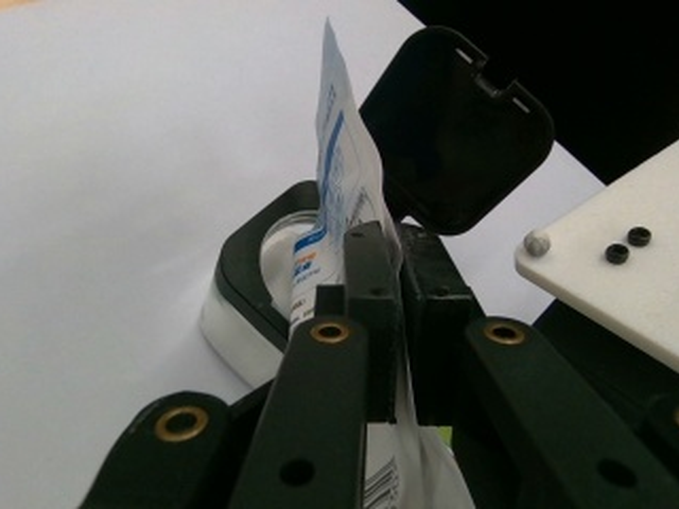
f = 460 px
Which would the camera see as farther away: point (376, 126) or point (232, 227)? point (232, 227)
Okay, point (122, 361) versus the small white container @ (247, 291): which one's closer to the camera? the small white container @ (247, 291)
Check which of point (73, 276) and point (47, 96) is farther from the camera. point (47, 96)
Relative to the camera, is point (225, 365) nearer than point (363, 96)? yep
Determine the distance from the small white container @ (247, 291) to point (47, 96). A rough figure will do. Write numbers in words. twenty-one centimetres
How far apart are point (232, 227) and point (363, 96) in real space, point to point? A rough figure will do. Write numbers in words. eighteen centimetres
